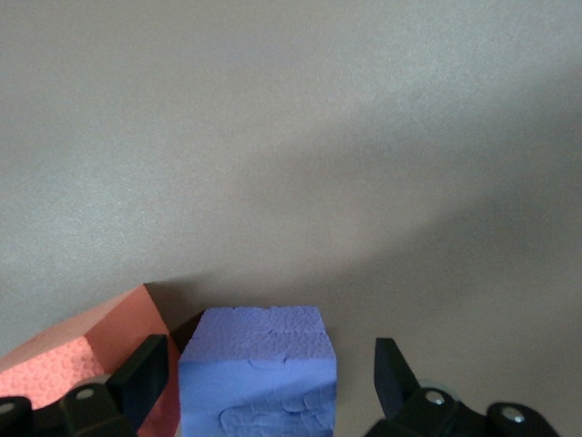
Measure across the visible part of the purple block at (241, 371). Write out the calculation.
Physical size ≈ 5.7 cm
Edge pixels: (179, 371), (336, 371)
Size in the image = 336 − 179 = 157 px
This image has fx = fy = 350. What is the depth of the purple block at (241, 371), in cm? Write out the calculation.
Distance = focal length × physical size ÷ size in the image = 350 × 5.7 ÷ 157 = 12.7 cm
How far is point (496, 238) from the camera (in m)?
0.19
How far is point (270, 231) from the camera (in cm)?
18.3
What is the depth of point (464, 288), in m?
0.19
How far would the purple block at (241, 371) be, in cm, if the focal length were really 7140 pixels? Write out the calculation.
Distance = focal length × physical size ÷ size in the image = 7140 × 5.7 ÷ 157 = 259.2 cm
